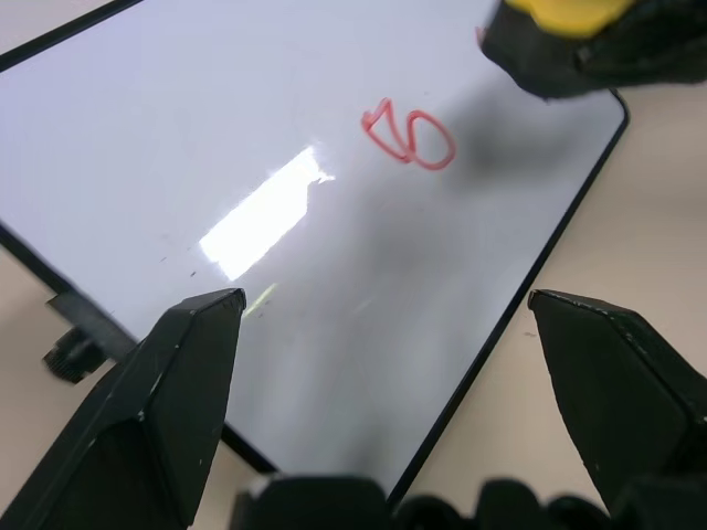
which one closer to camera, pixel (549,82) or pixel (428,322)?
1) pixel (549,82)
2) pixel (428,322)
1)
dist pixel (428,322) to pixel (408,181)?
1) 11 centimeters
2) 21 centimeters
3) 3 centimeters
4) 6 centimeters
4)
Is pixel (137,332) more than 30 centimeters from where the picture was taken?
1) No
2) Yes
1)
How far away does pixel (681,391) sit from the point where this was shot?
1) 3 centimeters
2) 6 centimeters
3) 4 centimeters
2)
